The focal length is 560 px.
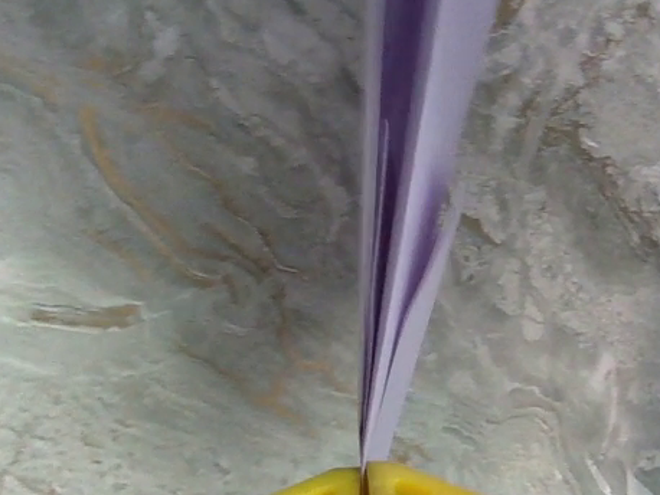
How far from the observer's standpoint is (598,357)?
0.725 ft

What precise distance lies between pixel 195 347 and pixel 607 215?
0.562 ft

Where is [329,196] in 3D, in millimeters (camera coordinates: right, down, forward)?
(0, -15, 168)

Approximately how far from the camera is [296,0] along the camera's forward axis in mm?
164

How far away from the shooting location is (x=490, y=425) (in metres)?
0.195

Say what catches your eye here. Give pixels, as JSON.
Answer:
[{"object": "paper plane", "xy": [408, 150]}]

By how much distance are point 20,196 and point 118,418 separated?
58 mm

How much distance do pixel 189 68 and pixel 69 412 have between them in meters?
0.091

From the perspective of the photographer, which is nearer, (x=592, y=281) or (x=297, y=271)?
(x=297, y=271)

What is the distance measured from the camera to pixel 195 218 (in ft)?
0.493

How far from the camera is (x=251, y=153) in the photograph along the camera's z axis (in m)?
0.158

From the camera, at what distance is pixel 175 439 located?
0.481ft

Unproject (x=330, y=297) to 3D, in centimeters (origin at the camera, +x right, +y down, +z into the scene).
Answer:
(0.0, 1.5, 16.7)

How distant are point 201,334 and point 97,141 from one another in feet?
0.179

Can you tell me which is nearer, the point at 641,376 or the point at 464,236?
the point at 464,236

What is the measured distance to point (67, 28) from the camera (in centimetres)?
13.8

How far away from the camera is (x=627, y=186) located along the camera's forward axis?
0.230m

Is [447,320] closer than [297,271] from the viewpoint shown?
No
